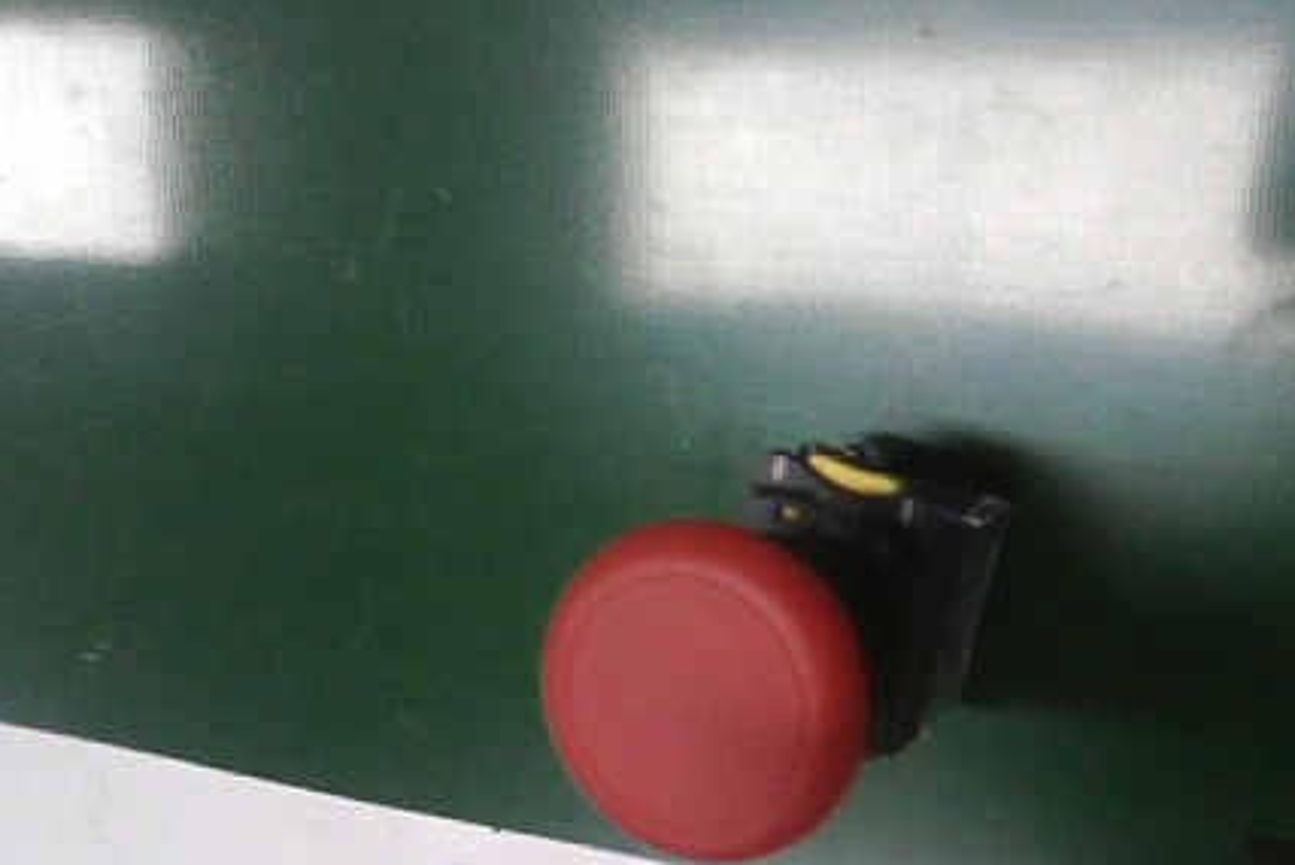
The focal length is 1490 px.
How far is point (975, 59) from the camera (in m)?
0.208
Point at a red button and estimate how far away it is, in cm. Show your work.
Location: (705, 690)
Endpoints: (706, 523), (706, 857)
Apparent size = 857 − 523 = 334 px
Physical size ≈ 3.9 cm
Depth = focal length × physical size / apparent size = 1490 × 3.9 / 334 = 17.4 cm
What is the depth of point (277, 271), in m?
0.258
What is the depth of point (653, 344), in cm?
23.4
